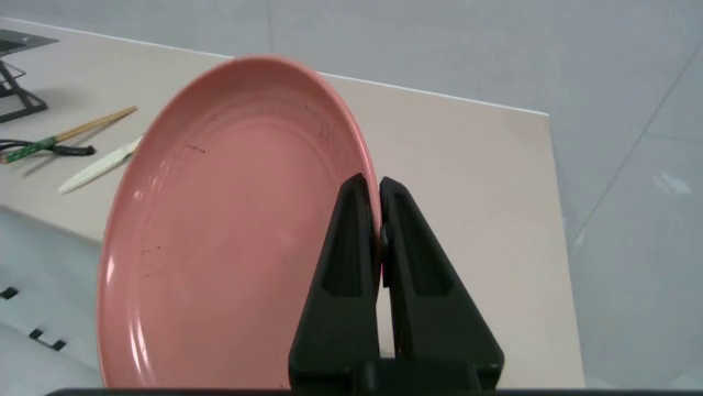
### The spot at pixel x=66, y=146 farther than the spot at pixel x=118, y=366 by? (Unit: centimetres) Number only.
36.3

### The spot at pixel x=592, y=229 farther than the spot at pixel x=229, y=156 by? (Unit: centimetres) Number only.
61.7

### The spot at pixel x=298, y=25 farther than the spot at pixel x=138, y=301 by? (Unit: centimetres) Number only.
59.5

### From this vantage point, how far off is the plate at x=232, y=230? (Unit: centimetres) Number only.
16.3

### Given 9.9 cm, is the spot at pixel x=189, y=356 nearer the camera than that? Return a boolean.
False

